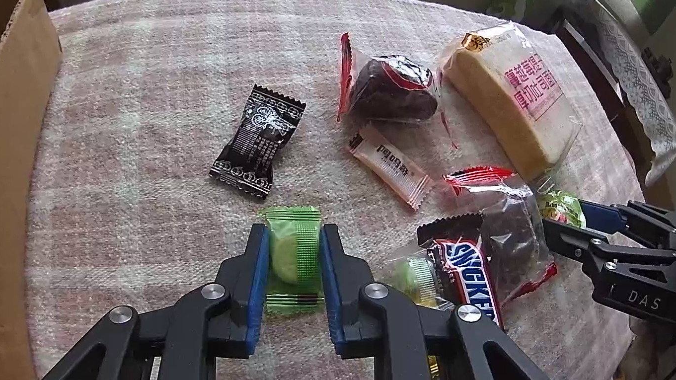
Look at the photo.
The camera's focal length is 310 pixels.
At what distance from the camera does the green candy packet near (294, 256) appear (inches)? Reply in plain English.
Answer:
In camera coordinates, the green candy packet near (294, 256) has a depth of 4.6 in.
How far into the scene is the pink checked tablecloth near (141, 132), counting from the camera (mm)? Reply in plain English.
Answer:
Seen from the camera, the pink checked tablecloth near (141, 132) lies at a depth of 138 mm.
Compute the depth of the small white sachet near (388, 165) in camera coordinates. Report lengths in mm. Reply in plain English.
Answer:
The z-distance from the camera to the small white sachet near (388, 165) is 148 mm.
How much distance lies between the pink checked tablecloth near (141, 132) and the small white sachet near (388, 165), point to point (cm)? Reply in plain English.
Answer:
The estimated distance from the small white sachet near (388, 165) to the pink checked tablecloth near (141, 132) is 12.4 cm.
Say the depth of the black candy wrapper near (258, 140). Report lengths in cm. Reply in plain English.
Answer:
The black candy wrapper near (258, 140) appears at a camera distance of 13.6 cm.
